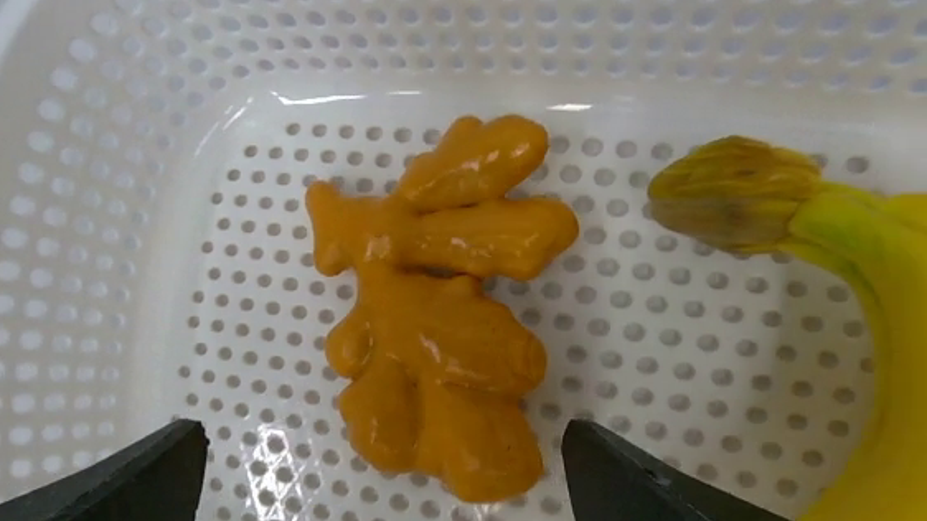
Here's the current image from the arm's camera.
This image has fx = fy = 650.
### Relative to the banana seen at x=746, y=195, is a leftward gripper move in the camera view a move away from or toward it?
away from

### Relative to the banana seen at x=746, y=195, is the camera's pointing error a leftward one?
yes

